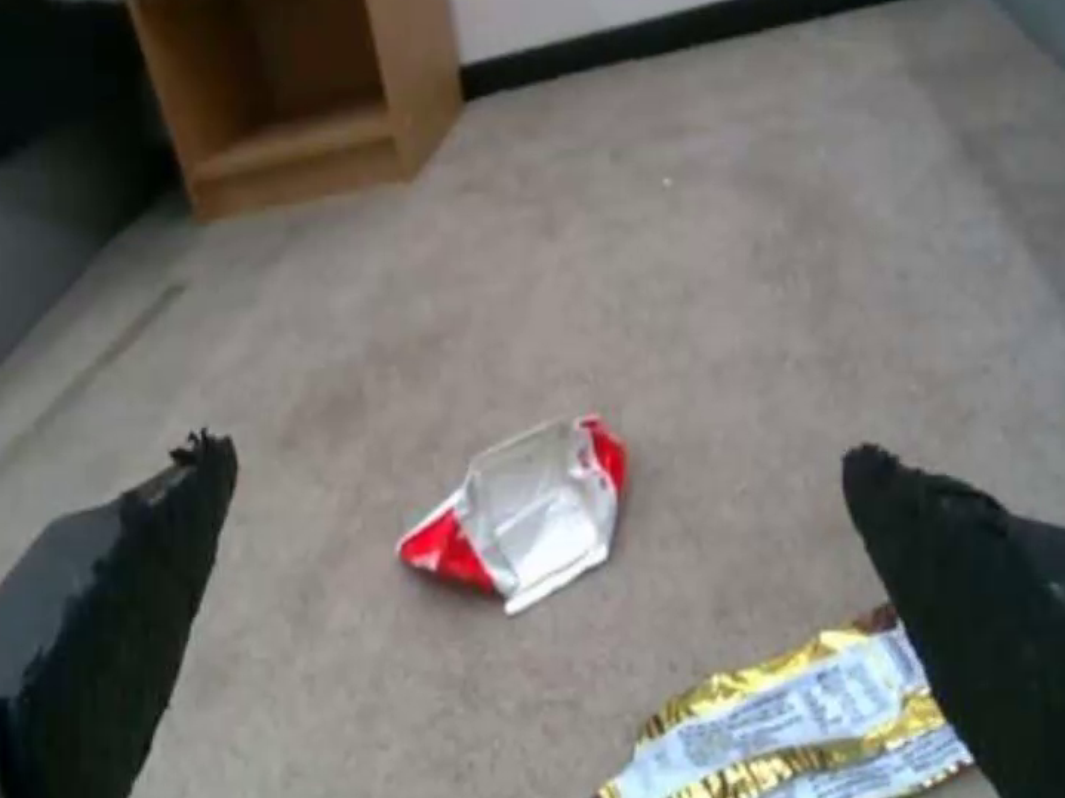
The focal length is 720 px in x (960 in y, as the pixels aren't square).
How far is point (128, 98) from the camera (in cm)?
139.7
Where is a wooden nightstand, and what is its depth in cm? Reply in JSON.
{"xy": [302, 54], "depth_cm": 135.1}
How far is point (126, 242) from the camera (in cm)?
126.0
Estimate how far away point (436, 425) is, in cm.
61.0
